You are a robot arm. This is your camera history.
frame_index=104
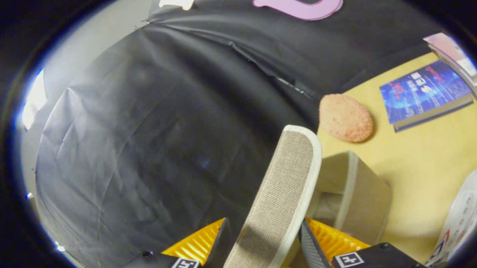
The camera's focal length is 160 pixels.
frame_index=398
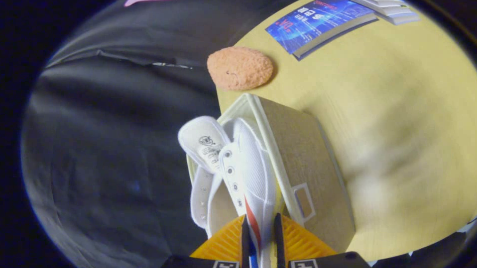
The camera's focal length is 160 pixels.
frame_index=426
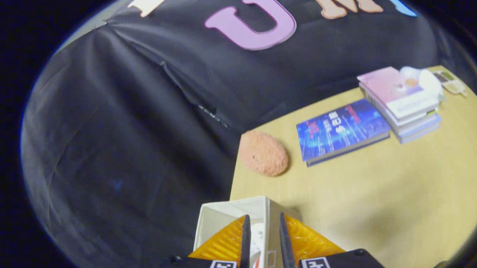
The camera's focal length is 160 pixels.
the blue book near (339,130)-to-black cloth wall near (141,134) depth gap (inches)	7.4
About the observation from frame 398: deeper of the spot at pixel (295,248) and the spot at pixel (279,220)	spot at pixel (279,220)
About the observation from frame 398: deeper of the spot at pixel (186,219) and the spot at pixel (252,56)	spot at pixel (186,219)
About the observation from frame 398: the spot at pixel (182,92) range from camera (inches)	26.1
